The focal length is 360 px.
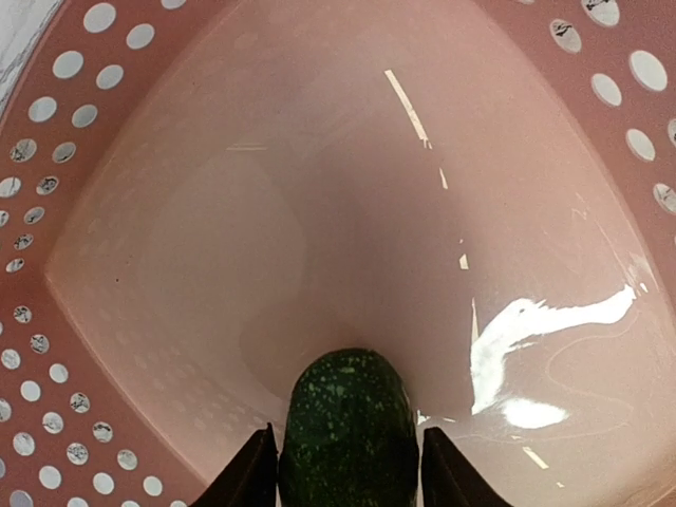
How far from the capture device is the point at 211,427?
120 millimetres

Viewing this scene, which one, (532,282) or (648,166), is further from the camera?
(532,282)

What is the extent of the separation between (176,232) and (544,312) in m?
0.115

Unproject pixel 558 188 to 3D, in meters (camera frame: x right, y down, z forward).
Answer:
(0.058, -0.020, 0.084)

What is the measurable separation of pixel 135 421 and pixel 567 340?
0.166 m

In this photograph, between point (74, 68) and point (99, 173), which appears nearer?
point (74, 68)

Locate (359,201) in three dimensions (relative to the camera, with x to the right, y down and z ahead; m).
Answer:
(0.004, -0.016, 0.094)

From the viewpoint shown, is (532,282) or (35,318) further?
(35,318)

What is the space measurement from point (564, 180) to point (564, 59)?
0.107 feet

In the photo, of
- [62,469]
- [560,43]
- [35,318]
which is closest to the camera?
[560,43]

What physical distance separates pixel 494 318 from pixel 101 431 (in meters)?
0.149

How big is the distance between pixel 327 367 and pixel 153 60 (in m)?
0.104

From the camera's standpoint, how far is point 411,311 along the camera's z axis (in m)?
0.098

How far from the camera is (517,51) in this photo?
7.6 cm

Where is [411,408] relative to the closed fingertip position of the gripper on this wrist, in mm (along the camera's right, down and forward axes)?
(20, -7, 11)

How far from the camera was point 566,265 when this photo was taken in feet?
0.286

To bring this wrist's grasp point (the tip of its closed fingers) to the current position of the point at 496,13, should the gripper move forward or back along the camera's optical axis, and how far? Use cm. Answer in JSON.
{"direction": "back", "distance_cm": 2.2}

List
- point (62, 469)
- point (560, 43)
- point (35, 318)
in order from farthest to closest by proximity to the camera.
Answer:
point (35, 318) > point (62, 469) > point (560, 43)

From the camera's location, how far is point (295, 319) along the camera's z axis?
104 millimetres

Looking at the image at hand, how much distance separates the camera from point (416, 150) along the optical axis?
0.089m

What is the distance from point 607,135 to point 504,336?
0.062m

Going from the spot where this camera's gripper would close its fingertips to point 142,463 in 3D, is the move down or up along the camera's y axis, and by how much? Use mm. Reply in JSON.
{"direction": "down", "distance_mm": 30}

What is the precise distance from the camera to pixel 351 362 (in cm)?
9.6

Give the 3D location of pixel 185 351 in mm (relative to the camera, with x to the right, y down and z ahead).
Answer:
(-56, 32, 115)

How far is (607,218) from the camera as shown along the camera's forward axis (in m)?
0.082

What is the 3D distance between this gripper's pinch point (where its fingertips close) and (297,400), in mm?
20

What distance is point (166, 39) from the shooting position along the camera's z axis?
8.1 centimetres
